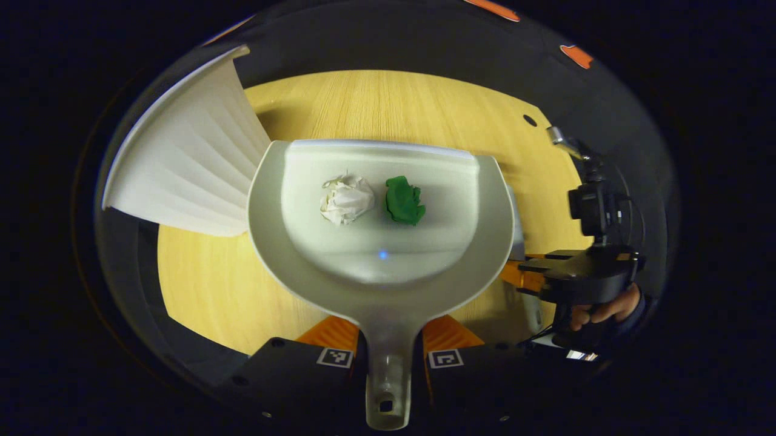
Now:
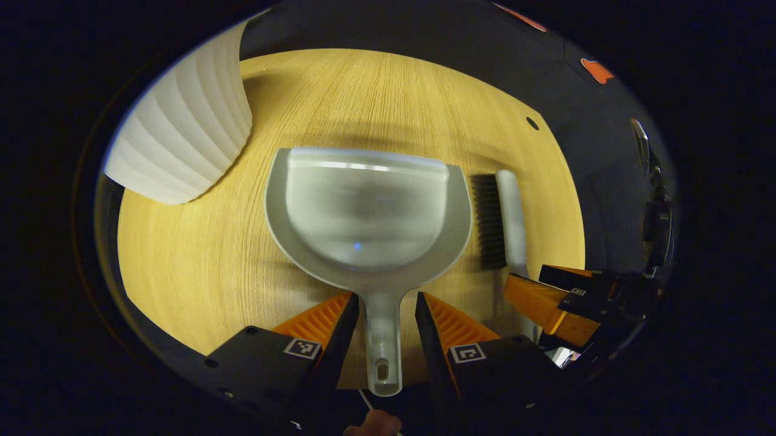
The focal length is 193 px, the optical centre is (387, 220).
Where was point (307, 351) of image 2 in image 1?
on the gripper
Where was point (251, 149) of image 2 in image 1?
hidden
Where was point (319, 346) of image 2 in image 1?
on the gripper
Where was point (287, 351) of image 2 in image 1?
on the gripper
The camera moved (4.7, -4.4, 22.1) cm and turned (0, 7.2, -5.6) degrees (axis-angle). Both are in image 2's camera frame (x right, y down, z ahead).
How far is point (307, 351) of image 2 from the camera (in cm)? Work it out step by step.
Same point in image 1: it moves with the camera, so can't triangulate
Estimated depth ≈ 6.3 cm
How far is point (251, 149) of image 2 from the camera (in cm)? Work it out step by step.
Same point in image 1: hidden, so can't triangulate
Estimated depth ≈ 17.5 cm
